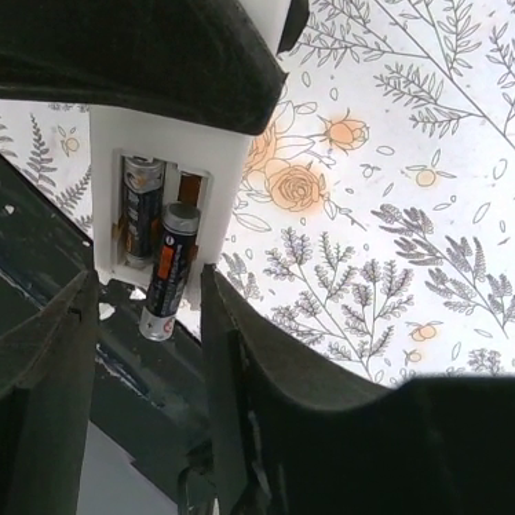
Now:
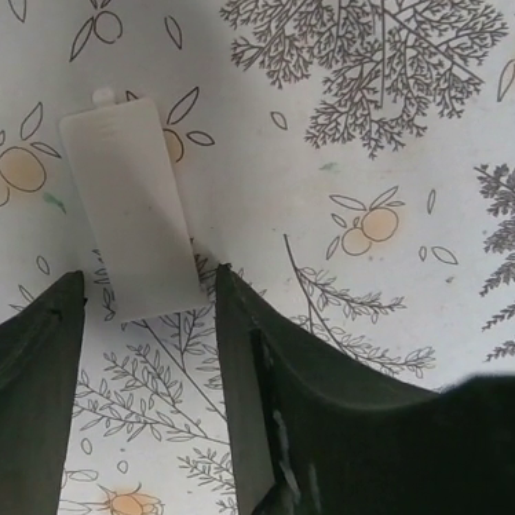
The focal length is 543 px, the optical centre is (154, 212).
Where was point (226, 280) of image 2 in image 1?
on the gripper
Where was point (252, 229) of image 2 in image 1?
out of view
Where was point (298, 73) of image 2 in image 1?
out of view
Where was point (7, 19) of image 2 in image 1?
out of view
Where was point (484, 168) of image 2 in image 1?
out of view
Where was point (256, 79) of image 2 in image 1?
out of view
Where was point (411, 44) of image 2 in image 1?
out of view
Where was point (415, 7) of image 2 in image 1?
out of view
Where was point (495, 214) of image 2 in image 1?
out of view
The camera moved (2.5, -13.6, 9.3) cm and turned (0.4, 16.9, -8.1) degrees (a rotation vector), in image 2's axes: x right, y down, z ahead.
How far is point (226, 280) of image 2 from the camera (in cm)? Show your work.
Same point in image 1: it moves with the camera, so can't triangulate
Estimated depth ≈ 13.2 cm
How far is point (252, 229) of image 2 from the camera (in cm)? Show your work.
Same point in image 1: out of view, so can't triangulate
Estimated depth ≈ 14.4 cm
